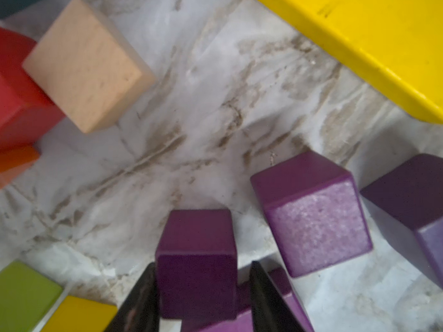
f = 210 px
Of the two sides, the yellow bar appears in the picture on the right.
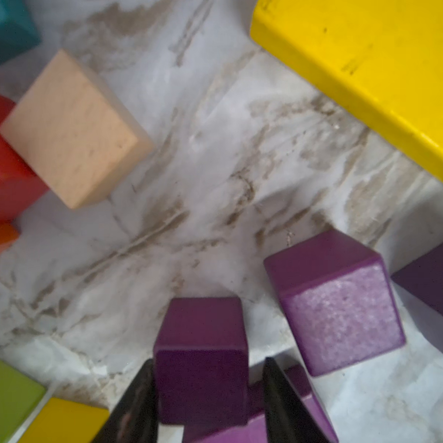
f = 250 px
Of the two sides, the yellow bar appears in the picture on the right.
